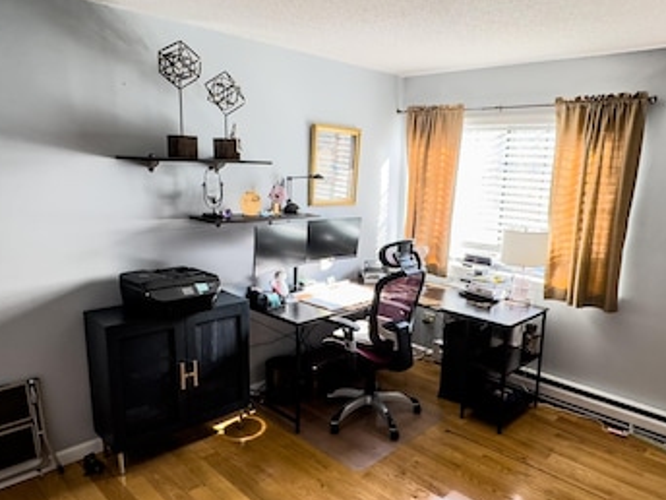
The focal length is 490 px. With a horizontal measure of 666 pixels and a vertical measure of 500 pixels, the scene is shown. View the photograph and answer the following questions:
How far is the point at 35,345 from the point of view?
2.55 m

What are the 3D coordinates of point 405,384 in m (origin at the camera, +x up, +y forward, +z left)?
(-1.03, 3.63, -0.57)

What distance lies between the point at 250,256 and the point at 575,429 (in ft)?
7.84

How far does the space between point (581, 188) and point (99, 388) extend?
3023 millimetres

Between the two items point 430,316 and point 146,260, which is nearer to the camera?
point 146,260

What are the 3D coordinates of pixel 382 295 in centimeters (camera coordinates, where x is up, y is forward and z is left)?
(-29, 294, -32)

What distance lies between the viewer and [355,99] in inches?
150

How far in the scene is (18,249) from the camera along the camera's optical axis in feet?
8.01

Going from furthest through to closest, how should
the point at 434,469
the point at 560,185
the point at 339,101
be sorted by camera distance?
1. the point at 339,101
2. the point at 560,185
3. the point at 434,469

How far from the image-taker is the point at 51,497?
242 centimetres

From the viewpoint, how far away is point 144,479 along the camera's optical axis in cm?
253

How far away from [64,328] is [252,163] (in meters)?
1.33

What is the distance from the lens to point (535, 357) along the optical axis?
128 inches

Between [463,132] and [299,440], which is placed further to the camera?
[463,132]

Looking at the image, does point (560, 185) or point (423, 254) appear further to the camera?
point (423, 254)

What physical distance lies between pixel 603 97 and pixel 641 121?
27 centimetres

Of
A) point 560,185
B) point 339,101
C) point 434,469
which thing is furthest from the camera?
point 339,101

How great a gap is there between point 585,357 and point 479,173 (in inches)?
61.0

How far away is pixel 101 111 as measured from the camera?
2.63 meters

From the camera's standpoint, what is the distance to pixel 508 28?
255 centimetres

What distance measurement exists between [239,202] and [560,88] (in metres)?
2.22

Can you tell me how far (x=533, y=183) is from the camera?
341cm

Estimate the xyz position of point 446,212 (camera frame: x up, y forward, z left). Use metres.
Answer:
(0.29, 3.86, -0.92)
